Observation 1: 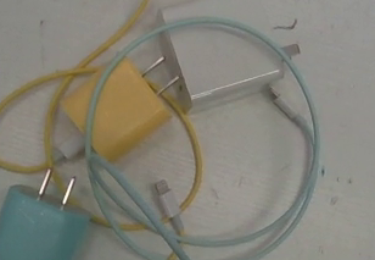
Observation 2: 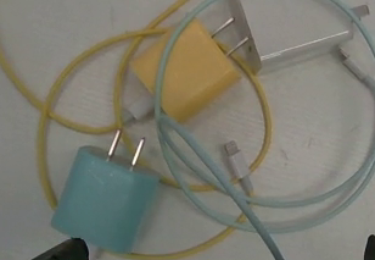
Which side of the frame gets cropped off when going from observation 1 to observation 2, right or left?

right

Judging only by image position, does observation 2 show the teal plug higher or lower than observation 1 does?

higher

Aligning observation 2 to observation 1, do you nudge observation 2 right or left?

left

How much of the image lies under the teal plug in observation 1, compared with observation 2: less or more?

less

